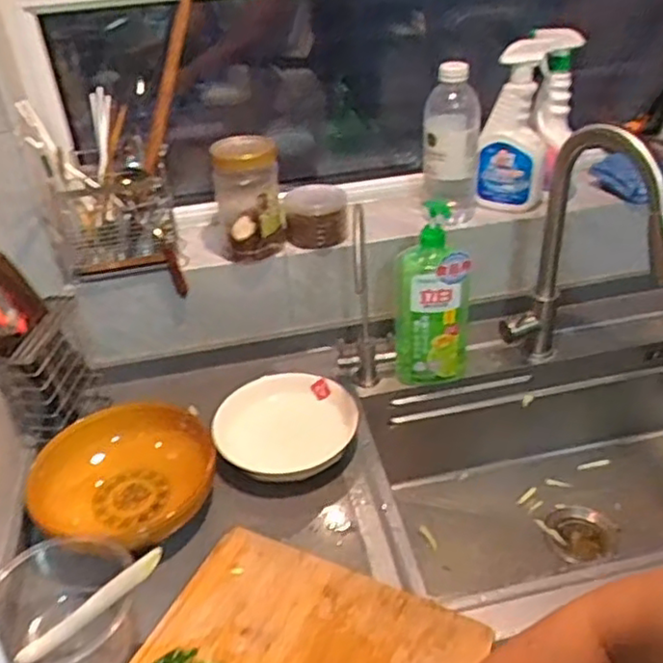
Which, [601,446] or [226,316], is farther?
[601,446]

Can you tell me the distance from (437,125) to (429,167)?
2.55 inches

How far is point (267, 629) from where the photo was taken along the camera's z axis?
0.723m

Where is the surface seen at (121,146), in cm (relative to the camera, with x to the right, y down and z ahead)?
(-29.7, -26.1, 96.1)

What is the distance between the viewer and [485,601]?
75.0 centimetres

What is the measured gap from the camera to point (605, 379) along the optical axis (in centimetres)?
112.2

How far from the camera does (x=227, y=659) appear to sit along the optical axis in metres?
0.690

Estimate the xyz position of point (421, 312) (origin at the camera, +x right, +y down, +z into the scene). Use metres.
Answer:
(0.131, -0.027, 0.984)

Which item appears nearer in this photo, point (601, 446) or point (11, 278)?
point (11, 278)

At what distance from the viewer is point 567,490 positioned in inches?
44.59

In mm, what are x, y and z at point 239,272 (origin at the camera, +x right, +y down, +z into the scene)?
(-139, -90, 1026)

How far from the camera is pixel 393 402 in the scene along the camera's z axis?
1.056 metres

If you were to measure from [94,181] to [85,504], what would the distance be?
1.488 feet

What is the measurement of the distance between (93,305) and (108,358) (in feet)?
0.300

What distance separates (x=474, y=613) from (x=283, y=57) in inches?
70.26

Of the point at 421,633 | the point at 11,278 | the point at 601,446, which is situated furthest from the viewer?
the point at 601,446

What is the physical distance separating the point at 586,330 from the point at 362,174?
1.522 ft

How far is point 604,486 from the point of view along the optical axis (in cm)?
114.1

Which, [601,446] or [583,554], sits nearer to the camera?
[583,554]

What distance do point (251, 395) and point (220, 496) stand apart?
0.158m

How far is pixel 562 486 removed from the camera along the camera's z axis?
1.138 meters

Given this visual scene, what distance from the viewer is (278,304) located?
42.63 inches

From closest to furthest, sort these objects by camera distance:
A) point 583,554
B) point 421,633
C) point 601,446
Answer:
1. point 421,633
2. point 583,554
3. point 601,446
